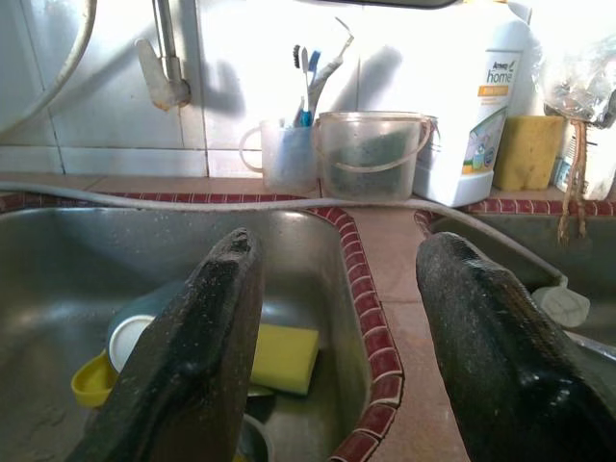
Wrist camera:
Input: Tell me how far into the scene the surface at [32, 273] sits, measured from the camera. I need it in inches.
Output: 17.4 inches
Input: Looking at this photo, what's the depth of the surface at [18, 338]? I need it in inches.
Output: 17.1 inches
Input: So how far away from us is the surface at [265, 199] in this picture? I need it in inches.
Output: 17.9 inches
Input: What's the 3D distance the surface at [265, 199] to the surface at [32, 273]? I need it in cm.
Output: 28.0 centimetres
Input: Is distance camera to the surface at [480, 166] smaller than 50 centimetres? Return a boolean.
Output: True
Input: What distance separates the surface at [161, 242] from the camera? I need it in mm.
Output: 454 millimetres
